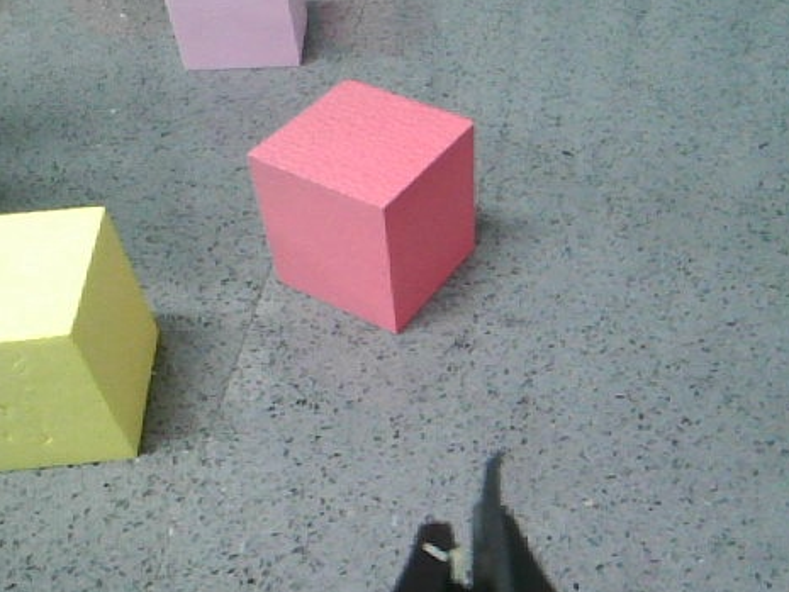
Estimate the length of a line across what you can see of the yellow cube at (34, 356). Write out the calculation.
Actual span: about 8.3 cm
Opposite edges: (23, 214), (44, 466)
Span in the image = sqrt((44 - 23)^2 + (466 - 214)^2) = 253 px
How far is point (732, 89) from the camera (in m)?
0.439
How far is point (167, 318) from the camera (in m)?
0.332
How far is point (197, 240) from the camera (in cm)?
36.4
